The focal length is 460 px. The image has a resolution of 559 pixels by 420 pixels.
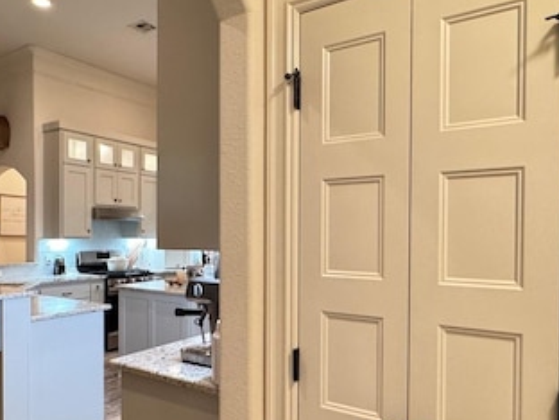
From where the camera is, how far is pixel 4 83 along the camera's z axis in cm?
572

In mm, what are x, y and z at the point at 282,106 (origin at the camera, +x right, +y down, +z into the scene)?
(-4, -309, 1457)

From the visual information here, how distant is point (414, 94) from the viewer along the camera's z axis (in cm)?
128

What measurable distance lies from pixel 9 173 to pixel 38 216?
2521 millimetres

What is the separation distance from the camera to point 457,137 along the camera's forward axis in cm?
122

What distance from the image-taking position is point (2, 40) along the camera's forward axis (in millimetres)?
5144

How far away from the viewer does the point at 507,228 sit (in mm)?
1166

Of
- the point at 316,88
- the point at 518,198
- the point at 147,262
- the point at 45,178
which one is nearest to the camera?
the point at 518,198

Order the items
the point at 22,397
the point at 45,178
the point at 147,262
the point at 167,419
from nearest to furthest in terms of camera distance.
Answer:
the point at 167,419 → the point at 22,397 → the point at 45,178 → the point at 147,262

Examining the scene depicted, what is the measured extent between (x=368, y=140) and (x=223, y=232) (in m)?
0.52

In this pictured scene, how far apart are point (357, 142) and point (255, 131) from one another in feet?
1.03

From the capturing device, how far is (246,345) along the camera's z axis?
4.61 feet

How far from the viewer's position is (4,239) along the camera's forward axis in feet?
23.9

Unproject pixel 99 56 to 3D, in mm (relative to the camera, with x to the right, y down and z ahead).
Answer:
(-2305, -1904, 5787)

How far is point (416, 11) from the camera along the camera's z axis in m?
1.29

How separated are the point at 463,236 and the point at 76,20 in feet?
15.9

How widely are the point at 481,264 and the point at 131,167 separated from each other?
19.8 ft

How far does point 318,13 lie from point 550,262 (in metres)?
0.92

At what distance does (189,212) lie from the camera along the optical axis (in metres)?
1.67

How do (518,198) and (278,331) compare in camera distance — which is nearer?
(518,198)

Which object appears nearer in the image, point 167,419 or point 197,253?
point 167,419

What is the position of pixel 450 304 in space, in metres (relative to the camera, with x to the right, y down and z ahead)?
(0.42, 0.24, 1.21)

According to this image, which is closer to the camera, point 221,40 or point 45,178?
point 221,40
